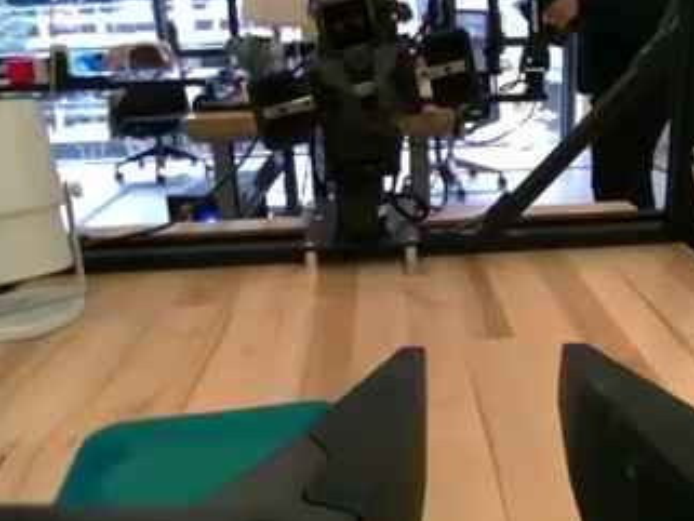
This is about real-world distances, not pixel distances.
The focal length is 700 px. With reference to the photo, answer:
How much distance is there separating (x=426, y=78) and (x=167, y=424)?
37.6 centimetres

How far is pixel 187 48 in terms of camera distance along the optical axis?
4.268 metres

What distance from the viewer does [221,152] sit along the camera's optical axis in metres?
2.160

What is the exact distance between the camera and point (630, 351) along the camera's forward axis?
525 millimetres

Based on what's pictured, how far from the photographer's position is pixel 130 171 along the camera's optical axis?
13.722 feet

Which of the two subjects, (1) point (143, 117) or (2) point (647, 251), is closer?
(2) point (647, 251)

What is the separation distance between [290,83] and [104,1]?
412.4 cm

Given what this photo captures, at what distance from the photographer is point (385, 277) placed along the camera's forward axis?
2.375 feet

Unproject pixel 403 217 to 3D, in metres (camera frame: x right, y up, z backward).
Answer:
(0.068, 0.051, -0.819)

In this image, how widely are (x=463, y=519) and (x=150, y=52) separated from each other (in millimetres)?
4141

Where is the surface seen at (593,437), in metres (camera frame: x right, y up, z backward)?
(0.031, -0.023, -0.086)

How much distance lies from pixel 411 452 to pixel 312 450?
0.014 m

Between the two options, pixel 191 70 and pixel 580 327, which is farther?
pixel 191 70

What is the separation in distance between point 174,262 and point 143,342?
7.86 inches

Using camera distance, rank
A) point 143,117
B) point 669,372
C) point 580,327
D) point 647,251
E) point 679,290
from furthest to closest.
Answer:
point 143,117
point 647,251
point 679,290
point 580,327
point 669,372

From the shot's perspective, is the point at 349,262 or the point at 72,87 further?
the point at 72,87

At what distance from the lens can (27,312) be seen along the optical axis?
65.9 centimetres

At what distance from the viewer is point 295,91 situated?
59.8cm

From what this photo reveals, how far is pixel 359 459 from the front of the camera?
70 millimetres

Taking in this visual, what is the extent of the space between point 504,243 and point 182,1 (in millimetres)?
3900

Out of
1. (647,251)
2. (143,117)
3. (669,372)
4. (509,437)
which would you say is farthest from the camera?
(143,117)

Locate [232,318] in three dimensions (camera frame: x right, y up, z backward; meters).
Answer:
(-0.101, -0.053, -0.653)

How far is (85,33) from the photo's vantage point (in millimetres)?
4313
